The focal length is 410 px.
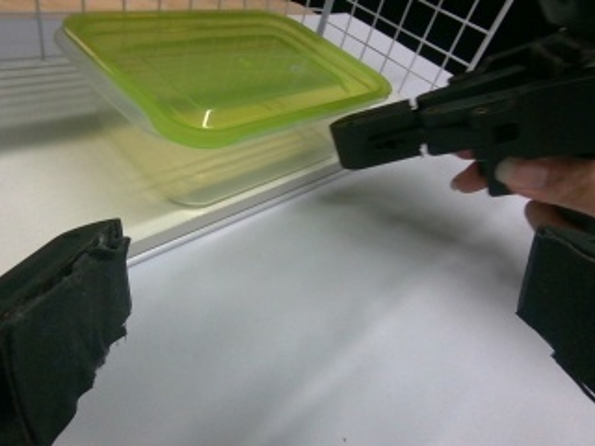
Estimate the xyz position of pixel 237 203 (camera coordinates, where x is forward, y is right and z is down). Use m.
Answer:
(0.206, -0.031, -0.010)

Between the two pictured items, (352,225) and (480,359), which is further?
(352,225)

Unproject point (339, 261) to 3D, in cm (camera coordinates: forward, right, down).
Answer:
(21.6, 2.2, 2.0)

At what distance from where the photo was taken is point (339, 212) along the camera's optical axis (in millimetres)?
244

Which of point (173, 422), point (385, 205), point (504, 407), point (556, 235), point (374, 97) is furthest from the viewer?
point (385, 205)

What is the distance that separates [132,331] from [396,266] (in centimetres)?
14.0

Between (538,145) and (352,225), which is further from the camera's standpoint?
(352,225)

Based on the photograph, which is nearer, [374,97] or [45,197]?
[45,197]

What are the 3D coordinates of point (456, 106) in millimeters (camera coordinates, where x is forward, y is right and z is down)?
(172, 67, -49)

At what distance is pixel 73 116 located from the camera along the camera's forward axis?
21.3 cm

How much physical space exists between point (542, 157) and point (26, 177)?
218 millimetres

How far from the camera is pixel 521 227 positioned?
29.4 centimetres

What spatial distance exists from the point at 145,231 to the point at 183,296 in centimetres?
3.3

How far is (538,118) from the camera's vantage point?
0.155 meters

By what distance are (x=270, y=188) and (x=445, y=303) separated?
0.366 feet

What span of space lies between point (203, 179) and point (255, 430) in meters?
0.122

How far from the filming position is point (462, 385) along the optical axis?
18.2 centimetres

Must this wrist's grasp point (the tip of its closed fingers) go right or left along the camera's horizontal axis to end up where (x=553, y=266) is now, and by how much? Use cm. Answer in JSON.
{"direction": "right", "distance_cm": 4.6}

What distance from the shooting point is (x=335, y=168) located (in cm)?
26.1

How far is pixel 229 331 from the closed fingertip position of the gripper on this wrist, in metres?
0.074

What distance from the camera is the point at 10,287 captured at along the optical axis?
0.198ft

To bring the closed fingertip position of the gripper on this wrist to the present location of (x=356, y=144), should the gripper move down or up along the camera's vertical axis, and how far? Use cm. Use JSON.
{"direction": "up", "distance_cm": 4.6}

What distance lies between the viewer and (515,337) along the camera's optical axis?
213 mm

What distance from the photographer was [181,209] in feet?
0.622

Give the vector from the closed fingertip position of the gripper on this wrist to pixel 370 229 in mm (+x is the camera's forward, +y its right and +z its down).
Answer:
(128, 37, -4)

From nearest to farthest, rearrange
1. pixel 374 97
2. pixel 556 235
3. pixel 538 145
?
pixel 556 235 < pixel 538 145 < pixel 374 97

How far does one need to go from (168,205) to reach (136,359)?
0.072 m
